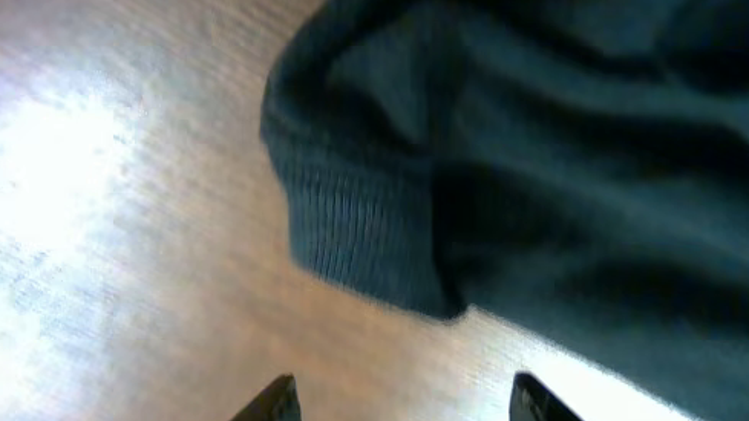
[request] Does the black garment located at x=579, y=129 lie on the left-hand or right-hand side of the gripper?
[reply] right
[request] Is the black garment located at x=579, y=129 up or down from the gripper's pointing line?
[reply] up
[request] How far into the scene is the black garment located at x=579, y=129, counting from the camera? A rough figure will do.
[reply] about 11 centimetres
